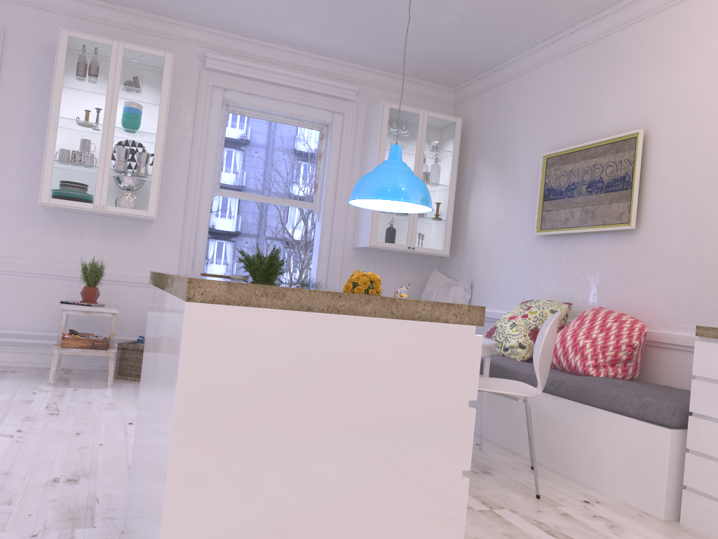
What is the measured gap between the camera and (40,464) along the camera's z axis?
8.42ft

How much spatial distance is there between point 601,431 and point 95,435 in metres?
2.49

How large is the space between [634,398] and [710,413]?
0.36m

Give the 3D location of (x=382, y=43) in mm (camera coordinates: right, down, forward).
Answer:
(198, -1904, 5252)

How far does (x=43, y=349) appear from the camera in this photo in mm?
4888

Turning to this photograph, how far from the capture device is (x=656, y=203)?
3795 mm

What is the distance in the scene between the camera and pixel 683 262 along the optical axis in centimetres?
357

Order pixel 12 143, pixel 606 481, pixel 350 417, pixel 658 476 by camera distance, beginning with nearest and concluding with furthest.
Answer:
pixel 350 417
pixel 658 476
pixel 606 481
pixel 12 143

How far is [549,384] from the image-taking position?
3375 millimetres

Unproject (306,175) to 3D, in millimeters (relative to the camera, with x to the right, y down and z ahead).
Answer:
(-497, -885, 5834)

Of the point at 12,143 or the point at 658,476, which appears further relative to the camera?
the point at 12,143

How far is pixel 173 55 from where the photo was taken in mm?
4870

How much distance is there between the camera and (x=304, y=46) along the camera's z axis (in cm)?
549

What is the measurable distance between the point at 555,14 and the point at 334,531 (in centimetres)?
418

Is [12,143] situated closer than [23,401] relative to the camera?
No

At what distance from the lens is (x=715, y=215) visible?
341 centimetres

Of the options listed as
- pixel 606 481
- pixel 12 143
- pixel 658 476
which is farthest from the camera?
pixel 12 143

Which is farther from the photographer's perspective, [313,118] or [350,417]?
[313,118]

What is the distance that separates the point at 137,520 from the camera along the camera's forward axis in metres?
1.64

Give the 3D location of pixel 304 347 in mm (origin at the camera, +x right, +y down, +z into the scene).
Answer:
(-108, 156, 1242)

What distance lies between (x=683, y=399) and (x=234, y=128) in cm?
418

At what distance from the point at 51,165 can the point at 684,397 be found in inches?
171

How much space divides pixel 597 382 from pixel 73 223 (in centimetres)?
403
